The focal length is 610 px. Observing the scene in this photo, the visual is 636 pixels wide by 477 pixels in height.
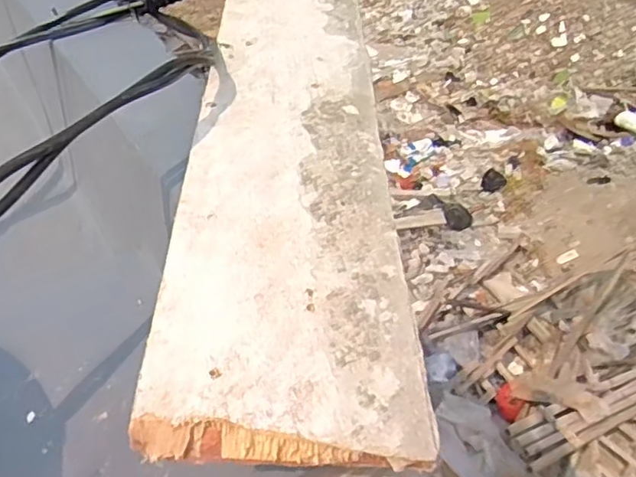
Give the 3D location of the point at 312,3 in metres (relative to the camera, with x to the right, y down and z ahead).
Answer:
(-0.005, -0.238, 0.608)

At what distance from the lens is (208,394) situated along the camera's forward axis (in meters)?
0.286

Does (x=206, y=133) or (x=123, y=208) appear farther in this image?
(x=123, y=208)

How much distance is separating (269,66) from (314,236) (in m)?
0.202

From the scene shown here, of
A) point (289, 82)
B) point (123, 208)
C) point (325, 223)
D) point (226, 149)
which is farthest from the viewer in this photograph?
point (123, 208)

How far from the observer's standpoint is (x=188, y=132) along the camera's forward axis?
1.463 ft

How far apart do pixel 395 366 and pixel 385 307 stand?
0.039 meters

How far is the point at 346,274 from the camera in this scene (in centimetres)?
35.5

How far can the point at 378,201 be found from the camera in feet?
1.322

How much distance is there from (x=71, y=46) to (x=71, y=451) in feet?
1.209

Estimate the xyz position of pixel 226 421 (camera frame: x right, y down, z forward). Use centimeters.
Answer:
(-4.2, 8.3, 28.0)

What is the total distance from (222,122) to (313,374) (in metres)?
0.217

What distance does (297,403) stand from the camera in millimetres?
289

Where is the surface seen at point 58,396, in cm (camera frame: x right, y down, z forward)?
(-16.0, 9.7, 37.6)

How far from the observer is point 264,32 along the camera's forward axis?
55.1cm

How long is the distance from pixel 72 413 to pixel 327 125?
263 mm

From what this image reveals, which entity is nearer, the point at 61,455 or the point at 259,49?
the point at 61,455

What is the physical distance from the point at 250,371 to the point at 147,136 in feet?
0.736

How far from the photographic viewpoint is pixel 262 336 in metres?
0.314

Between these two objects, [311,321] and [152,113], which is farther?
[152,113]

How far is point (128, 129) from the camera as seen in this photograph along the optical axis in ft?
1.479

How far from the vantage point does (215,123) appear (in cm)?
44.1

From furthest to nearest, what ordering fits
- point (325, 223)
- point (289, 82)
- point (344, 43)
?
point (344, 43)
point (289, 82)
point (325, 223)
